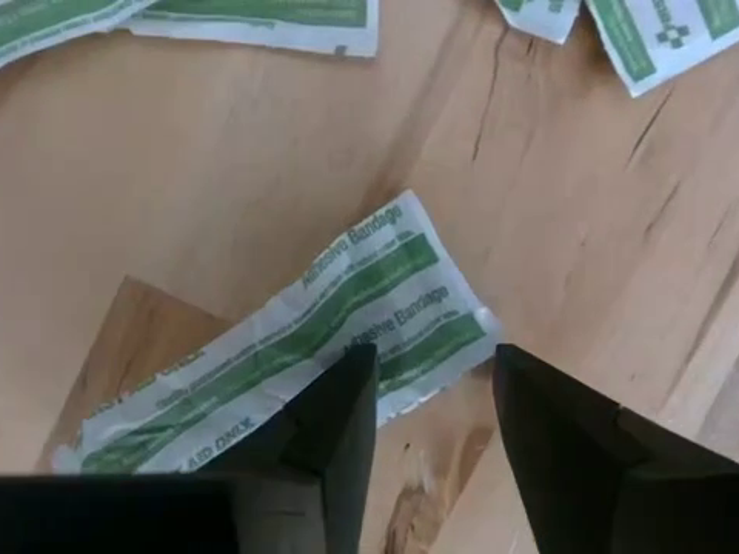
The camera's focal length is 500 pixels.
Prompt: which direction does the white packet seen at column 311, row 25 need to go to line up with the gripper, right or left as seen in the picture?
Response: right

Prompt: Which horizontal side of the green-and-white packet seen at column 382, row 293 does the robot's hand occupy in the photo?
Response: right

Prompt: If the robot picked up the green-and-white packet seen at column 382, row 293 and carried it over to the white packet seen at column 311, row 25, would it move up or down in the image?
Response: up

